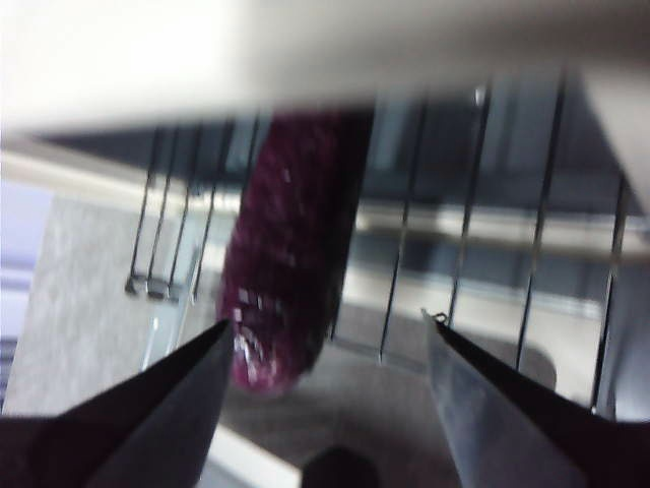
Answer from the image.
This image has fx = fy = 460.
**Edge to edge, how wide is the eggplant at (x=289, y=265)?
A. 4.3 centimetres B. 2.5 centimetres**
A

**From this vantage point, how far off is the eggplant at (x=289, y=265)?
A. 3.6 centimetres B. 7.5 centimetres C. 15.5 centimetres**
C

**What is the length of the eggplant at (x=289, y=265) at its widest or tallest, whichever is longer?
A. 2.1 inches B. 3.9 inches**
B

